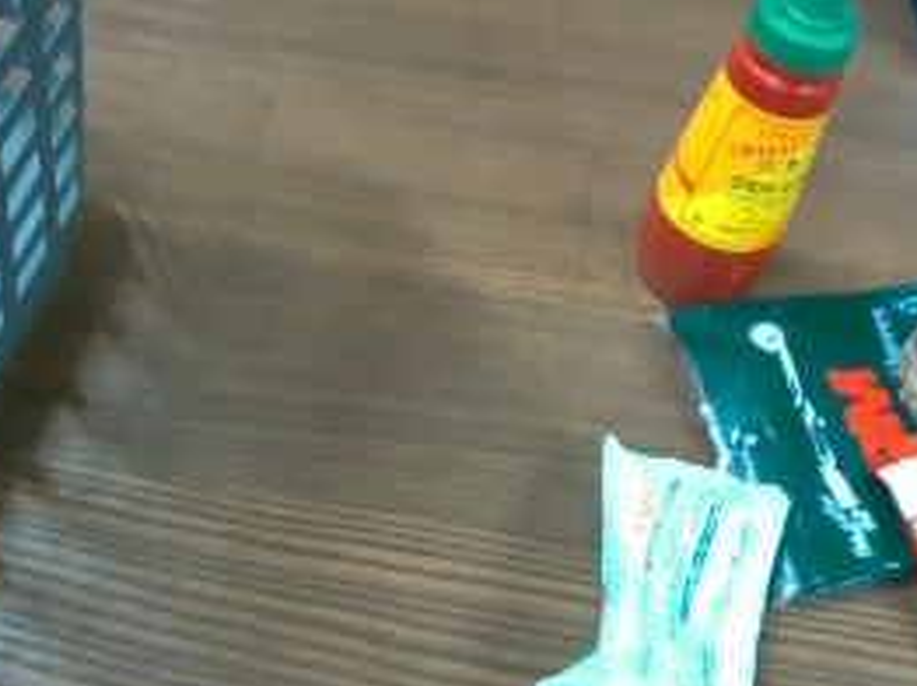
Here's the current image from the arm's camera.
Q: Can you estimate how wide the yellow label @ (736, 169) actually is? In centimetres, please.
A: approximately 5.2 centimeters
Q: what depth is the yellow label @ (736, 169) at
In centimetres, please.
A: approximately 46.3 centimeters
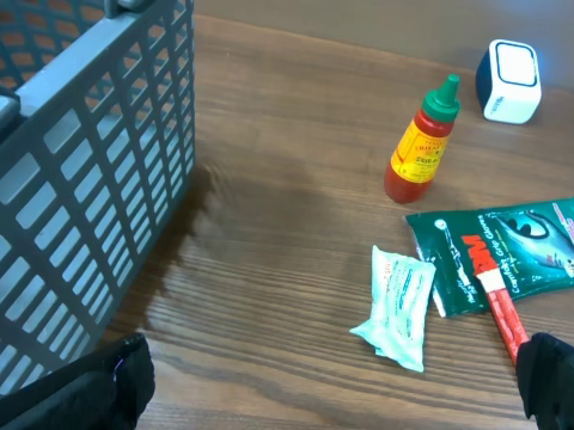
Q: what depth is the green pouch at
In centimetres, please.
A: approximately 50.6 centimeters
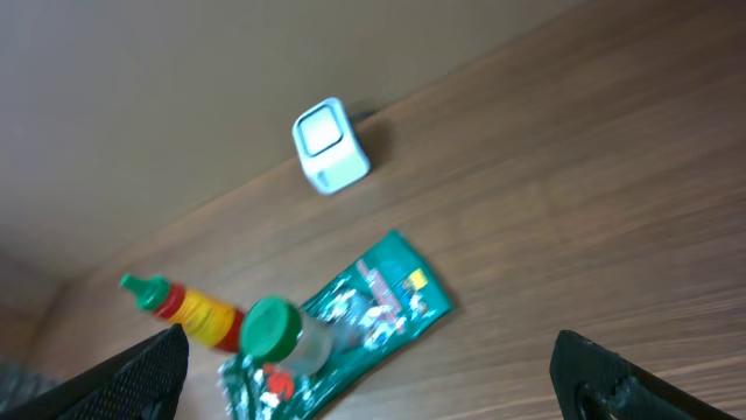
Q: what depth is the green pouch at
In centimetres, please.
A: approximately 43.3 centimeters
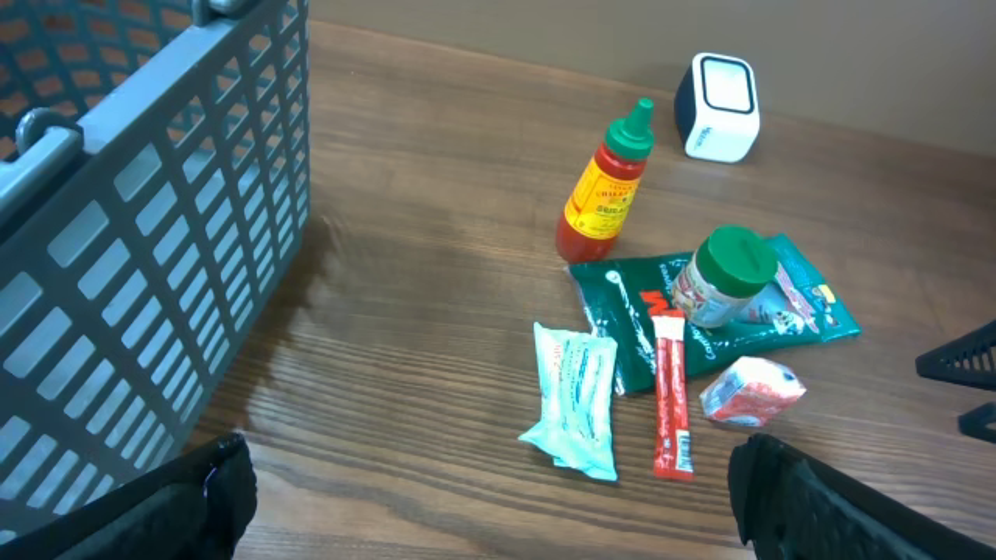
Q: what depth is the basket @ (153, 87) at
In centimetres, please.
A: approximately 18.8 centimeters
